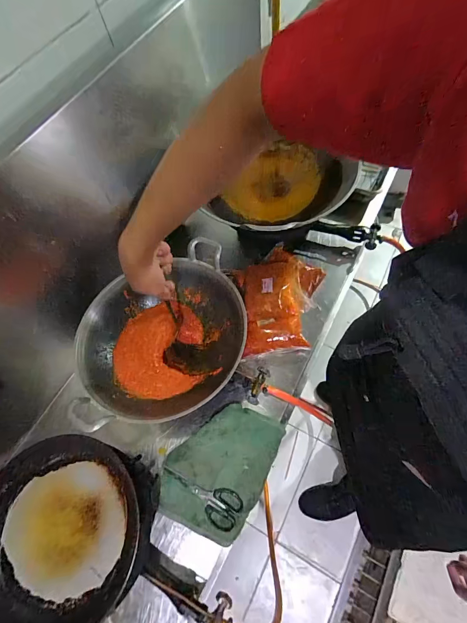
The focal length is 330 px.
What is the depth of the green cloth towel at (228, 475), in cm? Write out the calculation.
Opposite edges: (249, 408), (186, 527)
Real size ≈ 31.1 cm
Size in the image = √((249 - 186)² + (527 - 408)²) = 135 px
Distance = focal length × real size / size in the image = 330 × 31.1 / 135 = 76.0 cm
